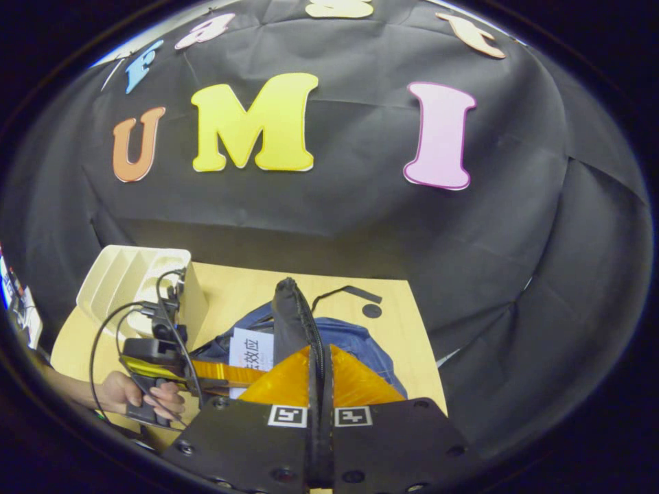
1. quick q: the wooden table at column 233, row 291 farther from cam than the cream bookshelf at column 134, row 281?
Yes.
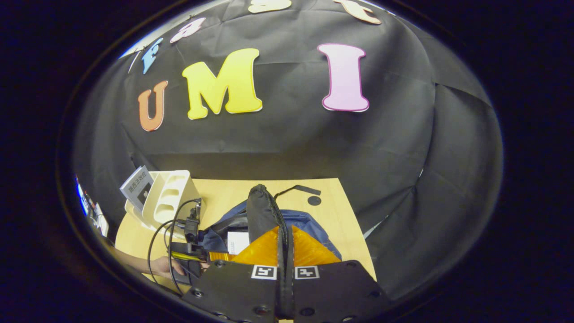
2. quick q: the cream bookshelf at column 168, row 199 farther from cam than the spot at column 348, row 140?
No.
